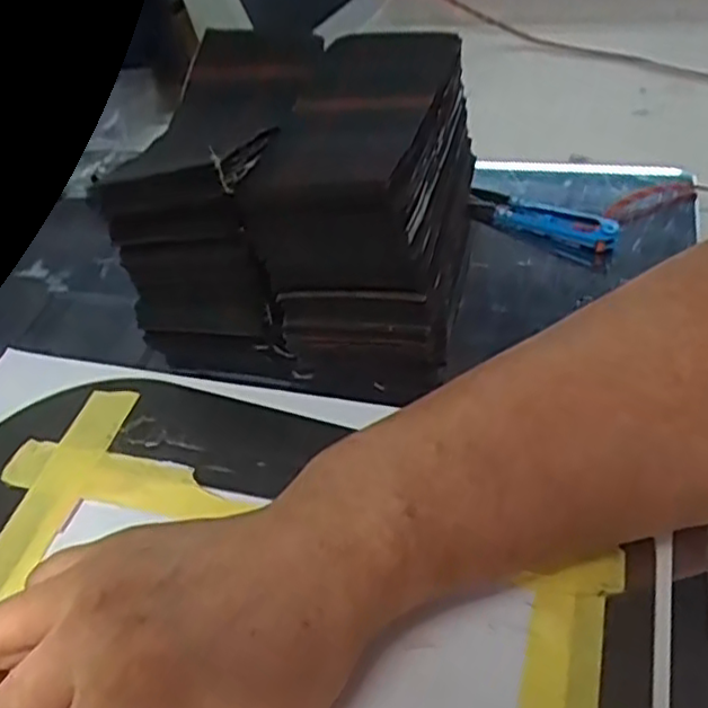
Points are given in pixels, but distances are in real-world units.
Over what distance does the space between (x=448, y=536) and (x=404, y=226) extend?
0.135 m

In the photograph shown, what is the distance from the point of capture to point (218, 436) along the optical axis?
0.334 m

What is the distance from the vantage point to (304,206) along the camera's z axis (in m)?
0.316

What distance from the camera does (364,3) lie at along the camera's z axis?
56.9cm

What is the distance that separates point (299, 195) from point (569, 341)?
12.6cm

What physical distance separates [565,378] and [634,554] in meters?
0.072

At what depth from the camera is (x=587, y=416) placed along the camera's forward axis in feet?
0.826

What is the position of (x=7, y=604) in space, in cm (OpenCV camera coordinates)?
(-11.0, 7.9, 23.7)

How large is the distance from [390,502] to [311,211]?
13.5cm

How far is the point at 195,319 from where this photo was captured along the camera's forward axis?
0.382 metres

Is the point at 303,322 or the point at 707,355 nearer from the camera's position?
the point at 707,355

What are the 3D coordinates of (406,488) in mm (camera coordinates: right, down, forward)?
(17, 44, 242)

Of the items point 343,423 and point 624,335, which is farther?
point 343,423

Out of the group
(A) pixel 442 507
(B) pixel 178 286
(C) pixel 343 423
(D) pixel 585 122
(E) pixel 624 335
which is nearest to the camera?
(A) pixel 442 507

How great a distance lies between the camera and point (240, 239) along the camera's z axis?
339mm

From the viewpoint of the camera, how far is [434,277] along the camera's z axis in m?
0.340

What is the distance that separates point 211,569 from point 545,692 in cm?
11.3

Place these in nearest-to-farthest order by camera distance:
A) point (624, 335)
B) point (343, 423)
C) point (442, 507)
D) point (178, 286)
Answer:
point (442, 507)
point (624, 335)
point (343, 423)
point (178, 286)

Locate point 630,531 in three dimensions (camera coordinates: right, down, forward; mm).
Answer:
(98, 63, 264)

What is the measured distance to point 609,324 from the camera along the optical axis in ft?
0.879

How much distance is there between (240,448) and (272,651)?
0.122 meters

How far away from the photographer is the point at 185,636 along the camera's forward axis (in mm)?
211

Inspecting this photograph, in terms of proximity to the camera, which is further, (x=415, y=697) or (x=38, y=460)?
(x=38, y=460)
